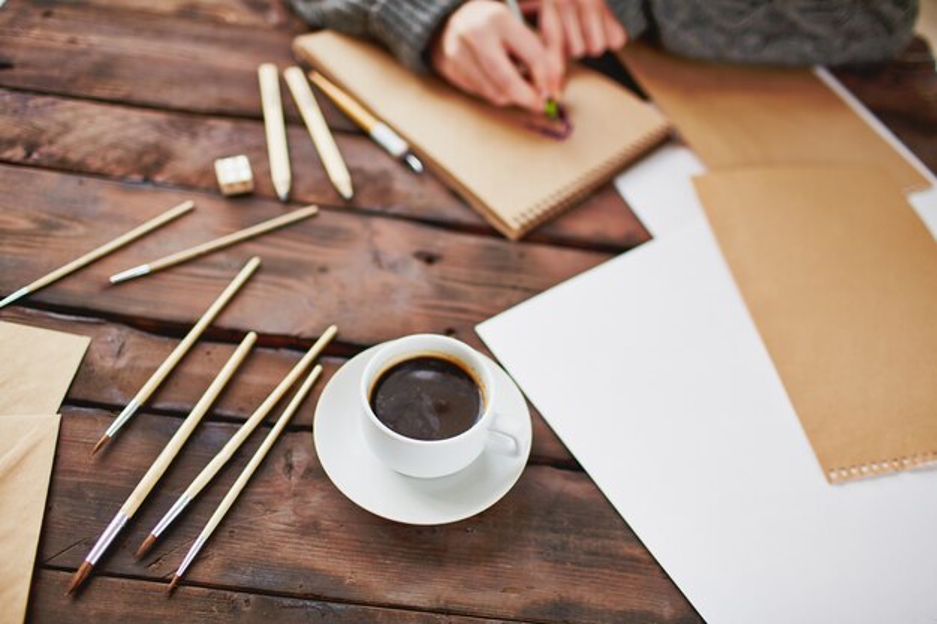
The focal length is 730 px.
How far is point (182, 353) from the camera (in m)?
0.65
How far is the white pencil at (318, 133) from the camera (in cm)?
86.4
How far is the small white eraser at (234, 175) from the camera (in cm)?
79.5
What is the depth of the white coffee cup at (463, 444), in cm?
56.7
